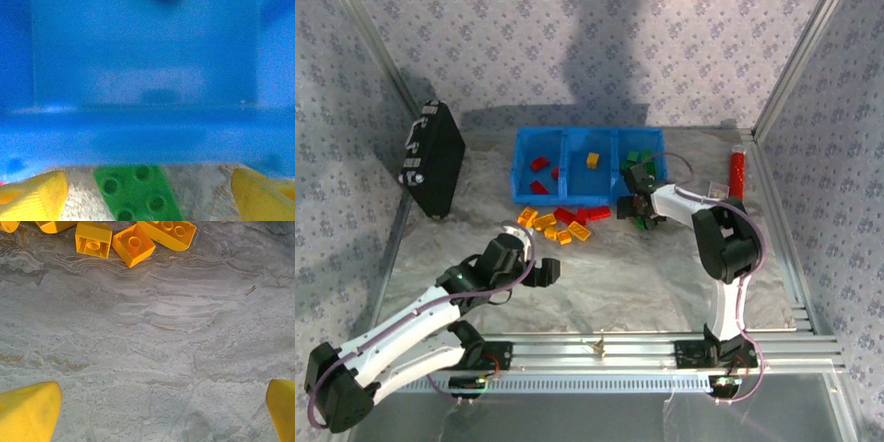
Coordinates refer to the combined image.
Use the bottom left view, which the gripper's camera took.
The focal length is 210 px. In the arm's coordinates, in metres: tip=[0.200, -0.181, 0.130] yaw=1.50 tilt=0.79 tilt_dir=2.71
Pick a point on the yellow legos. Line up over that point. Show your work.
Yellow legos: at (167, 224)
Where the gripper would land: (121, 383)
Error right in the picture ≈ 0.039 m
Error up in the picture ≈ 0.172 m
Picture right, in the arm's axes = (cos(yaw), sin(yaw)) = (cos(1.50), sin(1.50)) = (0.071, 0.997)
Picture up, in the arm's axes = (-sin(yaw), cos(yaw)) = (-0.997, 0.071)
Move = error right · picture right + error up · picture up = 0.039 · (0.071, 0.997) + 0.172 · (-0.997, 0.071) = (-0.169, 0.051) m
Goal = tip + move = (0.200, -0.181) + (-0.169, 0.051) = (0.031, -0.130) m
Distance to move = √((-0.169)² + 0.051²) = 0.177 m
Lined up to begin with (within 0.02 m)? 0.177 ≥ 0.02, so no
